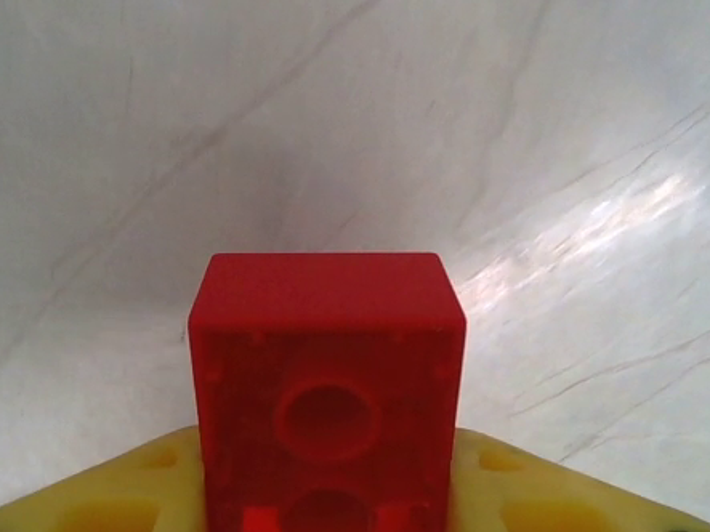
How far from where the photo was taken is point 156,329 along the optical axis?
0.389 ft

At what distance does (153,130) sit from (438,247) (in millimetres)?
56

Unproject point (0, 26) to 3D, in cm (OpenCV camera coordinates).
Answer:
(-5.7, -3.9, 9.6)

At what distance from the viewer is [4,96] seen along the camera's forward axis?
10.0 cm

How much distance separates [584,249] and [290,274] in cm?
6.8

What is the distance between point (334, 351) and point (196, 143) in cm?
5.4

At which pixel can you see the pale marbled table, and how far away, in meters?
(590, 52), 0.109 meters

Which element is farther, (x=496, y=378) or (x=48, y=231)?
(x=496, y=378)

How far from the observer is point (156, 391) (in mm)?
123

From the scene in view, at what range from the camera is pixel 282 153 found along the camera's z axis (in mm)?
109

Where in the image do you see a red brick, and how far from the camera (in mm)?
(326, 390), 73 mm

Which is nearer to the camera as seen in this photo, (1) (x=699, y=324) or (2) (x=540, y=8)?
(2) (x=540, y=8)

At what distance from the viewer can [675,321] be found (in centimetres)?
13.1

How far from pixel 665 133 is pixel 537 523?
0.253ft

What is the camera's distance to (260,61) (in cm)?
10.3

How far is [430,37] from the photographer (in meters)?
0.10

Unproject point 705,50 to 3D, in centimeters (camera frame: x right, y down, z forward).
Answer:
(6.2, -3.8, 11.1)

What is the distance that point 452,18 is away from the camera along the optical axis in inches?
4.11

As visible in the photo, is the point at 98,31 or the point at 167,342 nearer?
the point at 98,31
